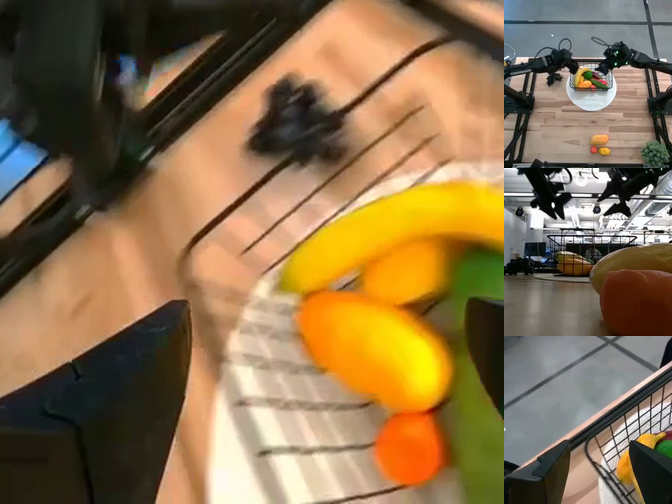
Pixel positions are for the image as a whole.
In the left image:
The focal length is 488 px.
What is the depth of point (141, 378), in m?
0.077
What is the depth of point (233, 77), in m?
0.588
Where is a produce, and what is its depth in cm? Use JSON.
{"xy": [351, 369], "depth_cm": 30.2}
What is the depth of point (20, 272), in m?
0.630
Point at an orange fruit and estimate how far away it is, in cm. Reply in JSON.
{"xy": [375, 347], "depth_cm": 29.9}
